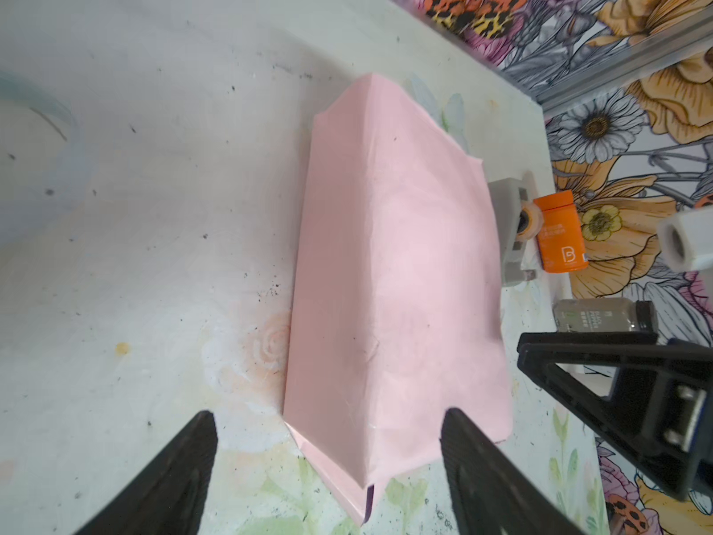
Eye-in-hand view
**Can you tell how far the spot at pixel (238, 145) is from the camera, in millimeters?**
Roughly 196 mm.

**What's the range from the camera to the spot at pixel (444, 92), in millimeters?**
Roughly 374 mm.

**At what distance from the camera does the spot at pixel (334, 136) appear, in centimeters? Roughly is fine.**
Roughly 19 cm.

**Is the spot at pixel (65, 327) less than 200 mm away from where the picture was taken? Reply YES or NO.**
YES.

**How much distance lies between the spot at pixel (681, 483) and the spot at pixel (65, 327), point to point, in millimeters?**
Roughly 293 mm.

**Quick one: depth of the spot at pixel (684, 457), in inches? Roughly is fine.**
Roughly 6 in.

